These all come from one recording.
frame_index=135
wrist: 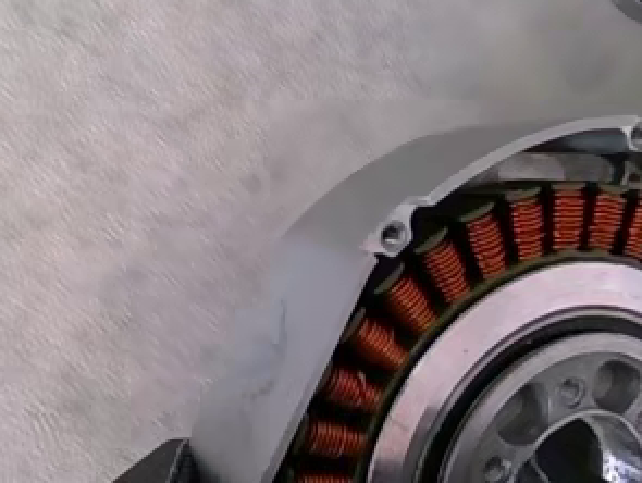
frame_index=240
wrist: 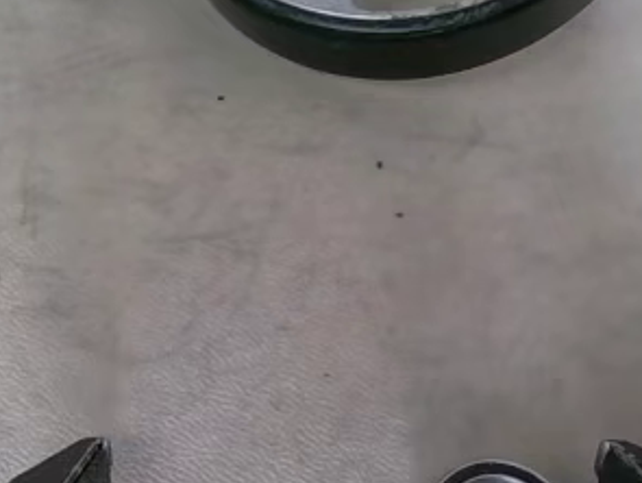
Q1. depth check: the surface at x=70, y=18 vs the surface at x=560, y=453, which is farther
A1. the surface at x=70, y=18

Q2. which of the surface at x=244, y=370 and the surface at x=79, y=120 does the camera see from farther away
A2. the surface at x=79, y=120

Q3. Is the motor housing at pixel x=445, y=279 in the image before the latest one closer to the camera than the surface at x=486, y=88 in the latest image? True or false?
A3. true

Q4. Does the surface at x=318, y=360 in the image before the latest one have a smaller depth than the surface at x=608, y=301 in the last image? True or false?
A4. true

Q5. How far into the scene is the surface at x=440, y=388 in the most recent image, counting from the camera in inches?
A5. 5 inches

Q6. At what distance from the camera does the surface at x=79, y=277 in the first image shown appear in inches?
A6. 5 inches

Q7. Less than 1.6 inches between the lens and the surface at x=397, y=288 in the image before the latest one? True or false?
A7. false

